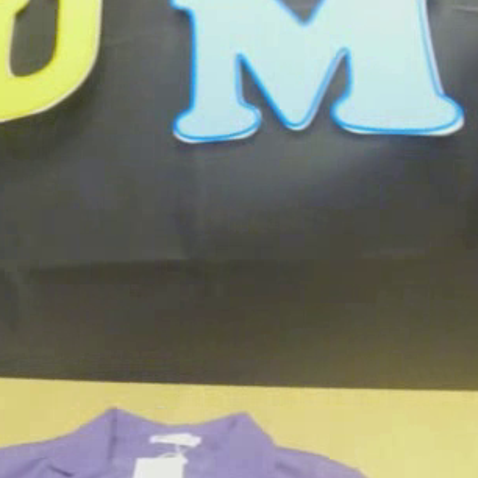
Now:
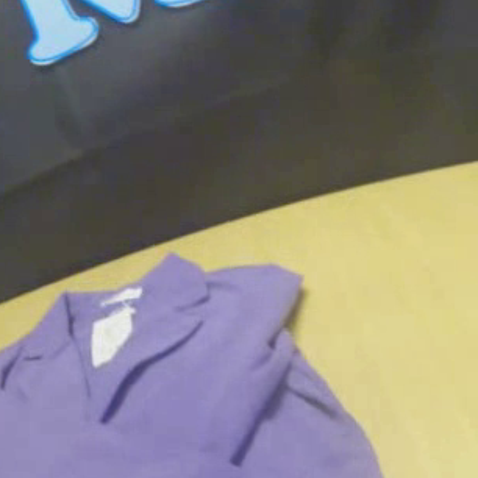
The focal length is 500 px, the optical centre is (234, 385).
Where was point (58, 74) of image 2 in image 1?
[196, 158]
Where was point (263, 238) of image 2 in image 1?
[342, 423]
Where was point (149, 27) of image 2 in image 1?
[312, 143]
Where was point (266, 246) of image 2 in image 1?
[344, 435]
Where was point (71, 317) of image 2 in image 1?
[113, 439]
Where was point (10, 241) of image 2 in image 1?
[70, 316]
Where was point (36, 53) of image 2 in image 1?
[183, 126]
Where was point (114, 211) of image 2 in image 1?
[192, 329]
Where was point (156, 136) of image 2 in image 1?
[271, 268]
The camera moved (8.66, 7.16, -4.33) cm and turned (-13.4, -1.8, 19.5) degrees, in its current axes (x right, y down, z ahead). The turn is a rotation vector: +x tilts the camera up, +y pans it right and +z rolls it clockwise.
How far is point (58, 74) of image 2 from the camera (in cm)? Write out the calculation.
In image 1: (196, 158)
Lens distortion: too large to triangulate
Depth by eye ≈ 52.7 cm
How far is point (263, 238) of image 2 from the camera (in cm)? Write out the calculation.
In image 1: (342, 423)
Lens distortion: too large to triangulate
Depth by eye ≈ 59.4 cm
